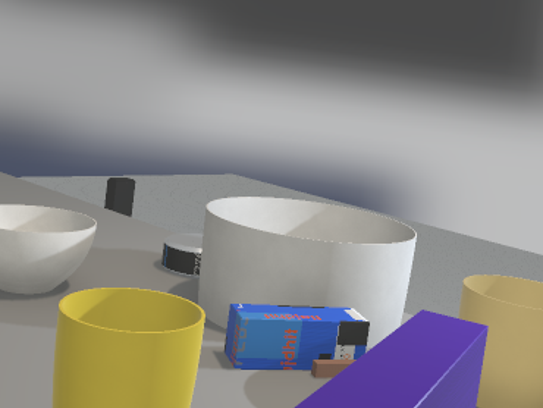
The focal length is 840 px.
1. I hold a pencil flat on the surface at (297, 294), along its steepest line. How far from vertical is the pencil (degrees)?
2°
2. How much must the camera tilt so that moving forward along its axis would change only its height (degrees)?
80°
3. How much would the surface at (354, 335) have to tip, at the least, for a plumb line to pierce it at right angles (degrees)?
90°
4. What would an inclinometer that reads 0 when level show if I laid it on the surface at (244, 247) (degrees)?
89°
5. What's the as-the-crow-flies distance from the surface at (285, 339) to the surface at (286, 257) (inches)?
3.2 in
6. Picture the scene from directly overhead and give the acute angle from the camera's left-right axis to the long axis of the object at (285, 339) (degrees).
16°
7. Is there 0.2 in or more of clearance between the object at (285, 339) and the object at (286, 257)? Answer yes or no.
yes
